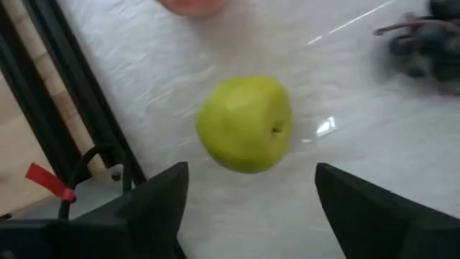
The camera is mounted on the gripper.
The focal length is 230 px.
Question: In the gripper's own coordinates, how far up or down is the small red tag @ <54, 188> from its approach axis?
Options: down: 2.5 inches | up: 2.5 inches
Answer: down: 2.5 inches

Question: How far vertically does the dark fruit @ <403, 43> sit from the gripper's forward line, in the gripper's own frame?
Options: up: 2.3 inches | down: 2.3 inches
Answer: up: 2.3 inches

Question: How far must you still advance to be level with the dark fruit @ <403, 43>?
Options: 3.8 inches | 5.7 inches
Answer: 3.8 inches

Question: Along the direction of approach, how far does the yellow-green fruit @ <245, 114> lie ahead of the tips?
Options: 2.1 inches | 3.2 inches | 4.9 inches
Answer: 2.1 inches

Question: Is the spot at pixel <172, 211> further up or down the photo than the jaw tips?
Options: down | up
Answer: down

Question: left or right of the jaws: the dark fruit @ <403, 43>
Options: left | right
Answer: right

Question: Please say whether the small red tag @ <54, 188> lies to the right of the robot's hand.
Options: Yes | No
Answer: No

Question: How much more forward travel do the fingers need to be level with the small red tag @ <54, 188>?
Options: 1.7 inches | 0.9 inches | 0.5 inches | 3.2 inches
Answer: 3.2 inches

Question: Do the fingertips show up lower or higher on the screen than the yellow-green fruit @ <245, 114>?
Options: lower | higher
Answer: lower

